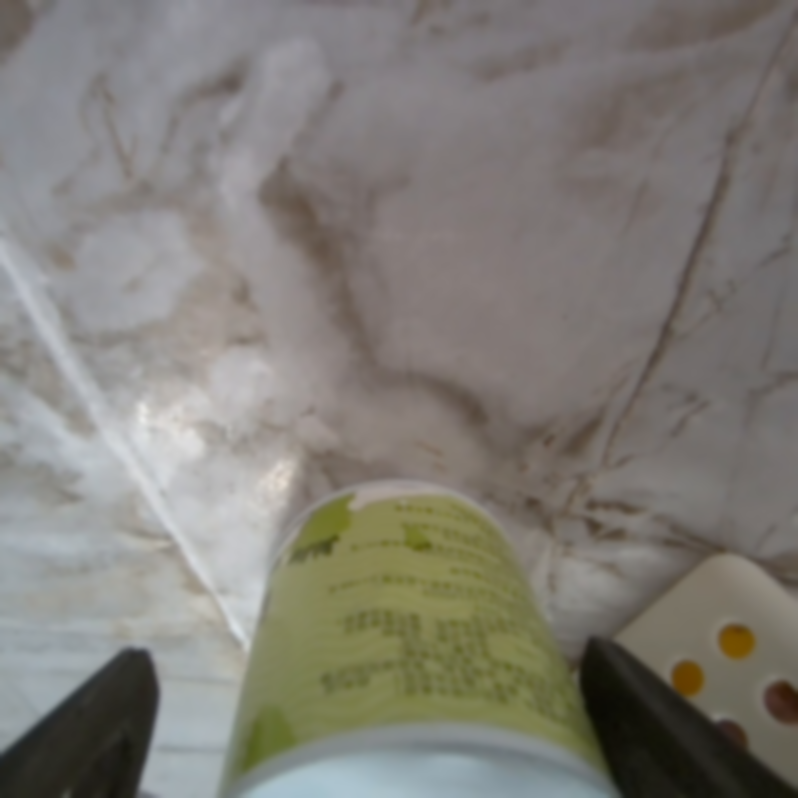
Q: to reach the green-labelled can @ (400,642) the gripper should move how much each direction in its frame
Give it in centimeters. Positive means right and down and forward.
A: 0.5, -2.8, -1.6
